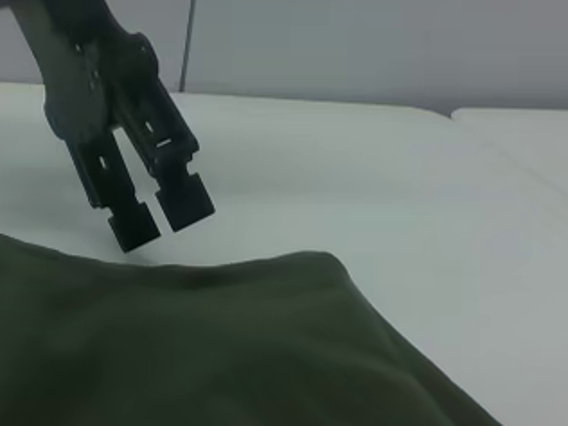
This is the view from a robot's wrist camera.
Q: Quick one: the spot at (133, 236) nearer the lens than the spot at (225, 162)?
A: yes
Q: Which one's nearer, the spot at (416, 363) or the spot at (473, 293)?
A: the spot at (416, 363)
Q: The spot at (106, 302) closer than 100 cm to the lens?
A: yes
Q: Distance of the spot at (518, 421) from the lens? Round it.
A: 44 cm
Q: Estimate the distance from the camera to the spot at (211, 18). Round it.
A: 80 cm
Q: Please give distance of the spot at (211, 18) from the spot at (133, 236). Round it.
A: 31 cm
